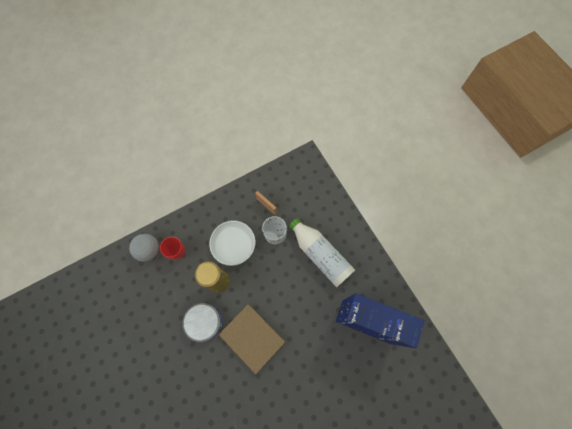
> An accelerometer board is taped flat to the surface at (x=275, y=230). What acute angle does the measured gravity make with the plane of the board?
90°
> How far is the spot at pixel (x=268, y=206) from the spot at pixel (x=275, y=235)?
3.0 inches
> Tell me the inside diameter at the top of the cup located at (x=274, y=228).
2.2 inches
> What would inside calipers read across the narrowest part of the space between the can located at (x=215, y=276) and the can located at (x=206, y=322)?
1.2 inches
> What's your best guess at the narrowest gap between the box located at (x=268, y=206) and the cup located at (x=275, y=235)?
0.7 inches
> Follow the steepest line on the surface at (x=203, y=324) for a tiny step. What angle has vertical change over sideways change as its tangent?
0°
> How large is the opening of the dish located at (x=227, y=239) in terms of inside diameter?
4.2 inches
